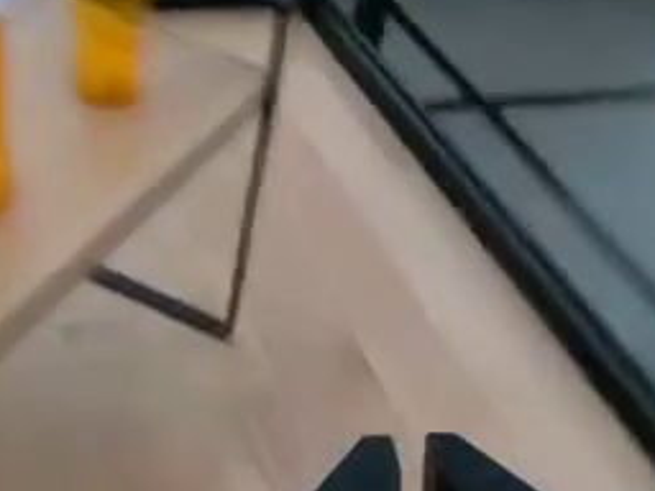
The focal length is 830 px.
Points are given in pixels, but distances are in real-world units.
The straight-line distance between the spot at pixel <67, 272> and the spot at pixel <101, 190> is 34 millimeters.
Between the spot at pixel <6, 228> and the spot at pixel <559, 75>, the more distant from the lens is the spot at pixel <559, 75>.
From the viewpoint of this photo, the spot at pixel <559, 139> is 2338 millimeters away.
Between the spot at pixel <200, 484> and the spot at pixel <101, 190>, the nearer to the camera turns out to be the spot at pixel <101, 190>.
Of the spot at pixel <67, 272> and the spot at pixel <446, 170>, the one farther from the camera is the spot at pixel <446, 170>.
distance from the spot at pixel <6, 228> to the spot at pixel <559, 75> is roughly 2576 millimeters
